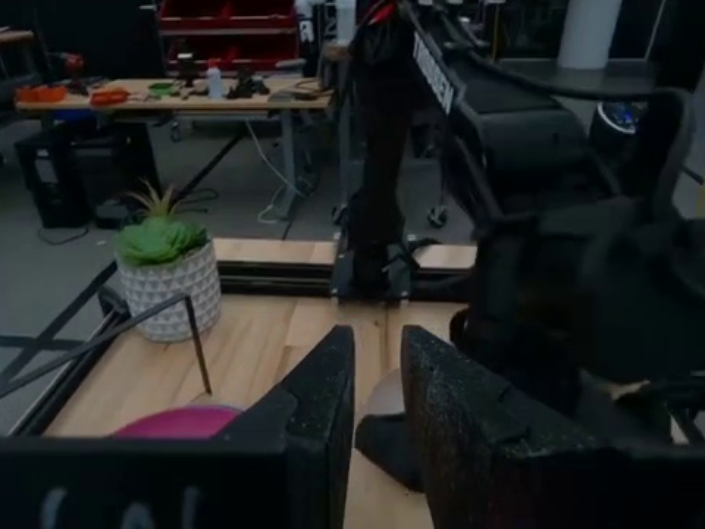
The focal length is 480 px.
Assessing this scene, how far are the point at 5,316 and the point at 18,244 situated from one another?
0.816 m

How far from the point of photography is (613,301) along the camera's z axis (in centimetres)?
20.5

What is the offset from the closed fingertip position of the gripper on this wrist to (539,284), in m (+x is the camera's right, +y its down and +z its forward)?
(0.088, -0.010, 0.135)

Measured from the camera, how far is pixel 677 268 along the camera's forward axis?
0.685 ft

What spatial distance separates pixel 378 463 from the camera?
502 mm

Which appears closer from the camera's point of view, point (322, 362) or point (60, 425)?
point (322, 362)

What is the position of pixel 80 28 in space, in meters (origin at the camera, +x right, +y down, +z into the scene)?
(-2.143, -1.853, 3.670)

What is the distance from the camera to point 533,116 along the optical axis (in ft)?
0.946

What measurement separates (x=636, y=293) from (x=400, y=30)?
33.0cm

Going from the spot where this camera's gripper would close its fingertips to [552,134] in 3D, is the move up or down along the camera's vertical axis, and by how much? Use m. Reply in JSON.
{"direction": "up", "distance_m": 0.096}

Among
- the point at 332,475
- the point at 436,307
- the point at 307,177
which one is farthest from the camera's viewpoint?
the point at 307,177

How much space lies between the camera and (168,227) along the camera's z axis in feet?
2.105

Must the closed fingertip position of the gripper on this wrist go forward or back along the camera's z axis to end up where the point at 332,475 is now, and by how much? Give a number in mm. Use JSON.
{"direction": "back", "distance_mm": 50}

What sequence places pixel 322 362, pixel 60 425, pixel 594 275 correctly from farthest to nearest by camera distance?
pixel 60 425 → pixel 594 275 → pixel 322 362

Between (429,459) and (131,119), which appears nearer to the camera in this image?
(429,459)

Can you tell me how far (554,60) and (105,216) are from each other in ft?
15.810

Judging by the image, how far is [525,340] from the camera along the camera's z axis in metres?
0.272

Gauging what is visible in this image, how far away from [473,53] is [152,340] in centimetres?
57.0

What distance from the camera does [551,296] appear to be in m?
0.232

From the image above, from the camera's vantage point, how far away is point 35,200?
2.947 meters

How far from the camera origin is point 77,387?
0.595m

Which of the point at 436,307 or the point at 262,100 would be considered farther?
the point at 262,100

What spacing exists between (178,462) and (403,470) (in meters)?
0.495

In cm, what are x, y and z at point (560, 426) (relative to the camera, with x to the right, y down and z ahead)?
(2.7, 2.1, 6.3)

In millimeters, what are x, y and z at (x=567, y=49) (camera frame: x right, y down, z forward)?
(2266, -2269, 5054)

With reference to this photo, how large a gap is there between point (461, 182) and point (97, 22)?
4401mm

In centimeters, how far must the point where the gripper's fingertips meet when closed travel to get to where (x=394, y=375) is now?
52.9
